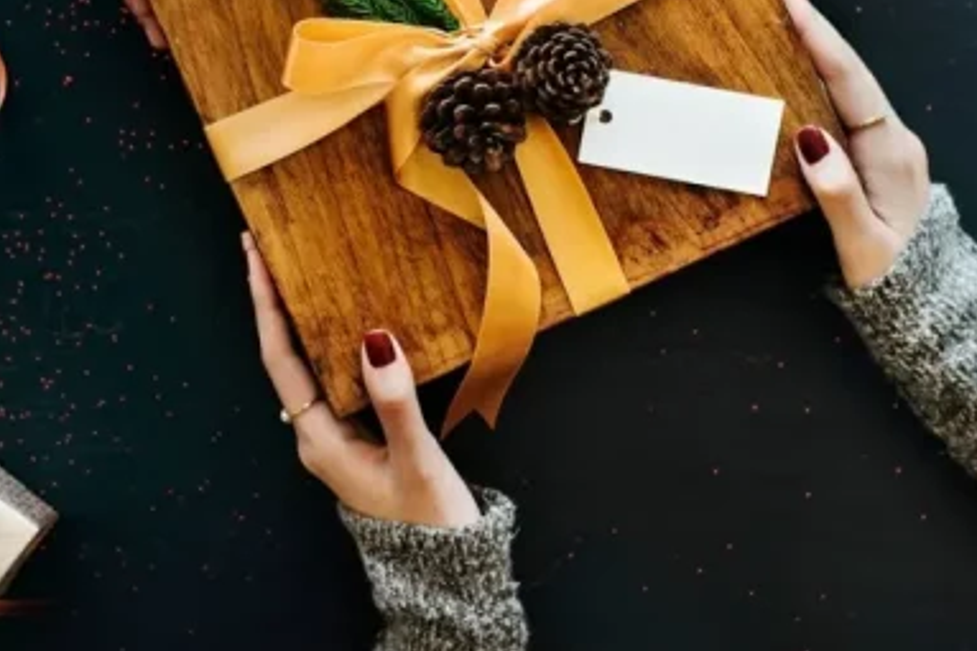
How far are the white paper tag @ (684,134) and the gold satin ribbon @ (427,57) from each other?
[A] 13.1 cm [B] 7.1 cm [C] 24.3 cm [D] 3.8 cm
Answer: A
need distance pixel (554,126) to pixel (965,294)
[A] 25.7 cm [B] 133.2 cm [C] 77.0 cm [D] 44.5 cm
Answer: A
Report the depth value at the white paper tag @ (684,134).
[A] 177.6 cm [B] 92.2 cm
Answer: B
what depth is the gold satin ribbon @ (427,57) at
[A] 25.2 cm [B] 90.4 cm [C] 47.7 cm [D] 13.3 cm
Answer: B
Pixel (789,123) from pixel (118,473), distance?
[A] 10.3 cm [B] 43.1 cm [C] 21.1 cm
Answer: B
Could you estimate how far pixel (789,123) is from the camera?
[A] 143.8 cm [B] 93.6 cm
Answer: B
